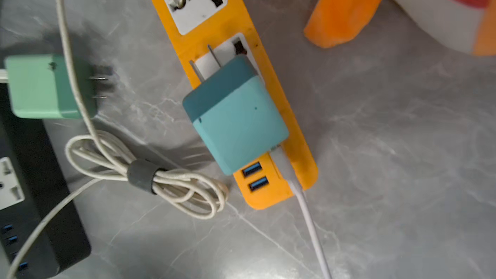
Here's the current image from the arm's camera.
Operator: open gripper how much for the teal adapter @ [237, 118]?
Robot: 0.040 m
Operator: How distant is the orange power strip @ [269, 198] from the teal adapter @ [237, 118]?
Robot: 0.055 m
